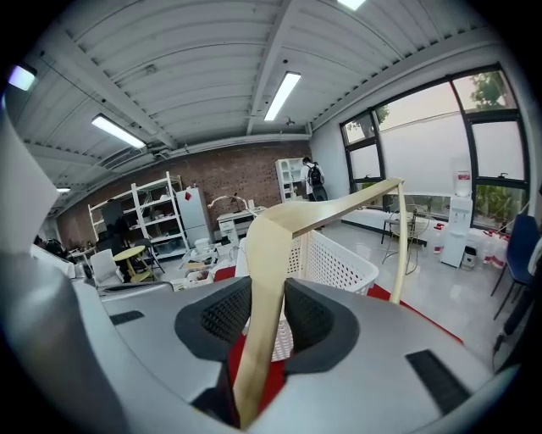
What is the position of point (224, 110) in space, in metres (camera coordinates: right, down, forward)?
(-0.944, -2.231, 2.105)

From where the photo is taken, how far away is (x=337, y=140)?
279.7 centimetres

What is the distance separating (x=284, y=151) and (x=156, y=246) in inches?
175.25

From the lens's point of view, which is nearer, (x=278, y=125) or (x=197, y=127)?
(x=197, y=127)

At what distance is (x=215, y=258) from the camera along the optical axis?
1961 mm

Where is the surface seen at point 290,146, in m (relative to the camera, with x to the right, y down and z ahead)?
(0.647, -2.230, 3.638)

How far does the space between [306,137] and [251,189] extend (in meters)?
2.293

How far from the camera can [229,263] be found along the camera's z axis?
1.966m

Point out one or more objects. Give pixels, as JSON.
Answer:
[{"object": "wooden hanger", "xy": [293, 221]}]

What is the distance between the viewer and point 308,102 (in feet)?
7.227

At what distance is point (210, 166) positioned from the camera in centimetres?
320.7

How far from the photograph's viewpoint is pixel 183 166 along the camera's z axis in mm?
3001

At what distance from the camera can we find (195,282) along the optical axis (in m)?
1.457

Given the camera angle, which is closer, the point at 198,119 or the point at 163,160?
the point at 198,119

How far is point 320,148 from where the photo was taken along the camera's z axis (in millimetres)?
3429

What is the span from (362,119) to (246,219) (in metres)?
3.876

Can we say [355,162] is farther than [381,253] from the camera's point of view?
Yes

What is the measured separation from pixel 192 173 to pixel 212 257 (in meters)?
2.441
